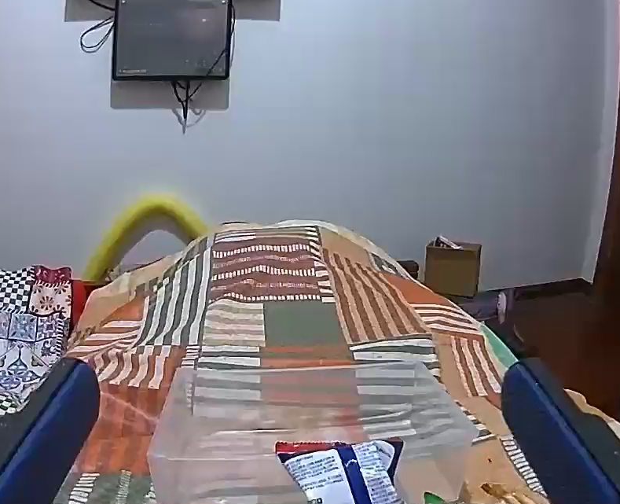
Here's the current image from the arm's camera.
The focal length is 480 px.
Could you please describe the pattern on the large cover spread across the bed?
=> It has a patchwork pattern of striped and plain blocks.
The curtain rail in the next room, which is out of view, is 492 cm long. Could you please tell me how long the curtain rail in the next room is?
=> 492 cm
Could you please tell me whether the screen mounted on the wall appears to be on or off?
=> The screen appears to be off.
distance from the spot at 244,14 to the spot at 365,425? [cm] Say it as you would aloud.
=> one hundred forty-seven centimetres
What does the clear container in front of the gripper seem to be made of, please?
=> Transparent plastic
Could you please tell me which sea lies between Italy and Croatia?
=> The Adriatic Sea lies between Italy and Croatia.
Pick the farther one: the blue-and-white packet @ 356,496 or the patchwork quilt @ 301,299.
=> the patchwork quilt
